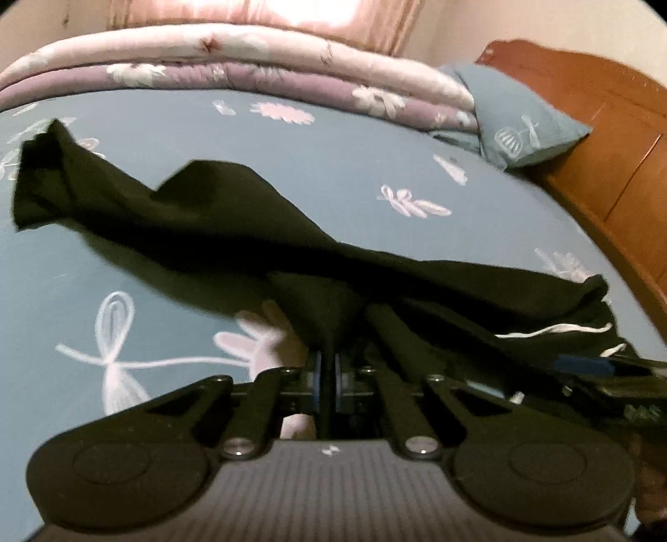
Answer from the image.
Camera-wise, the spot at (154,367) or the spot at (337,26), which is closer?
the spot at (154,367)
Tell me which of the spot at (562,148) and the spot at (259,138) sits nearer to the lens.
the spot at (259,138)
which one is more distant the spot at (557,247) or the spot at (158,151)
the spot at (557,247)
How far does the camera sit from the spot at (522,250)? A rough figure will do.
45 cm
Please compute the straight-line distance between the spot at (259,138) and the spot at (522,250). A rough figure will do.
48 cm
